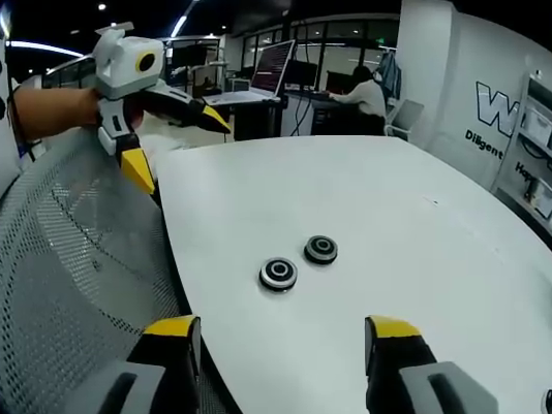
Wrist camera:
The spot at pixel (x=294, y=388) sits 14.4cm from the camera.
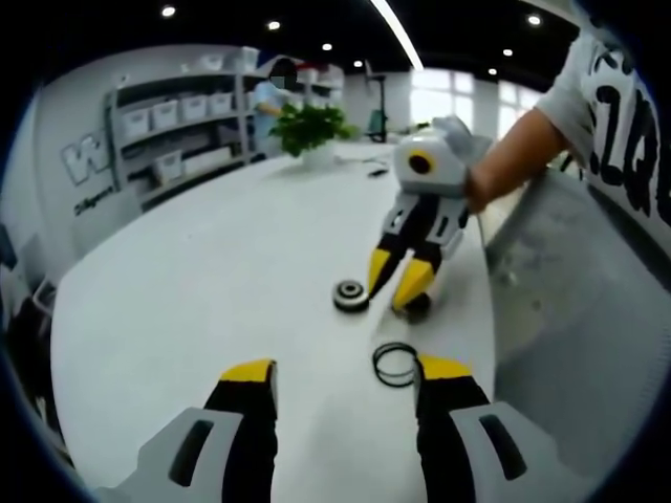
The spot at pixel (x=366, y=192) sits 59.9cm from the camera.
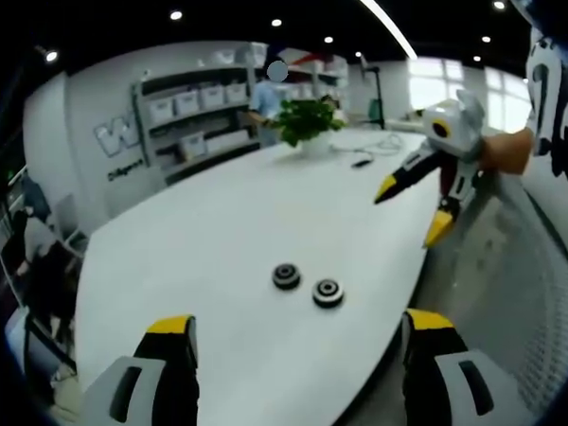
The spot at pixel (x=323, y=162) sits 86.7cm from the camera.
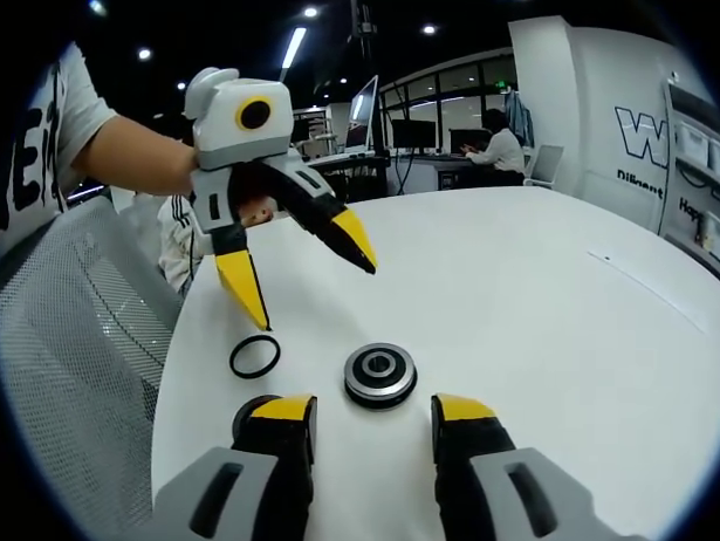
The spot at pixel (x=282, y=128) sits 15.8cm from the camera.
